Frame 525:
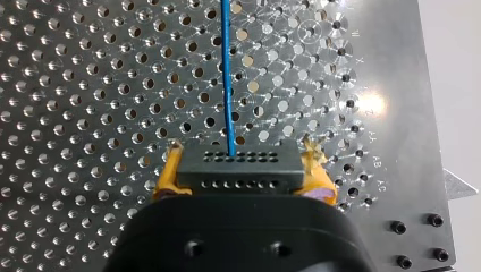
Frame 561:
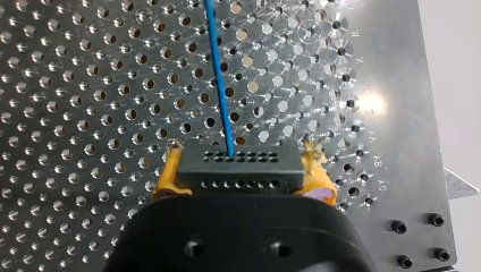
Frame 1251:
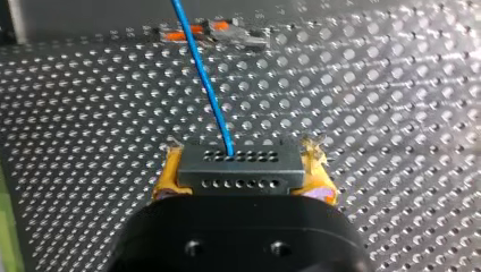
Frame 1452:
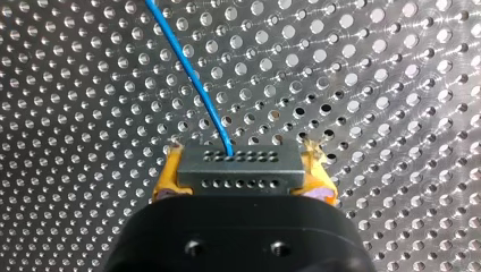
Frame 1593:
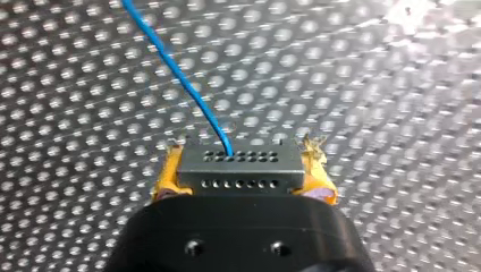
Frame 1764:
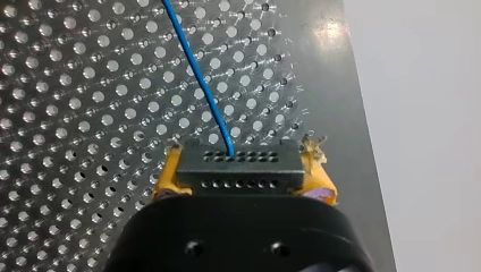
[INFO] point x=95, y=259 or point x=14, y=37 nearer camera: Point x=14, y=37
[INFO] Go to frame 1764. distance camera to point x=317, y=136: 12 in
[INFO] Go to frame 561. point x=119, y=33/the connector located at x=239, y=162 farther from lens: Point x=119, y=33
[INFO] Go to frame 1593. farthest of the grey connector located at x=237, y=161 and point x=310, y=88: Point x=310, y=88
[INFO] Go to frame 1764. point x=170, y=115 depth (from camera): 11 in
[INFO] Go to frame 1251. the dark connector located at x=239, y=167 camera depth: 5 in
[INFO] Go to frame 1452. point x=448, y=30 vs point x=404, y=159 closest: Point x=448, y=30
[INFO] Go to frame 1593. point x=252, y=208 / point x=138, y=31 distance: 9 in
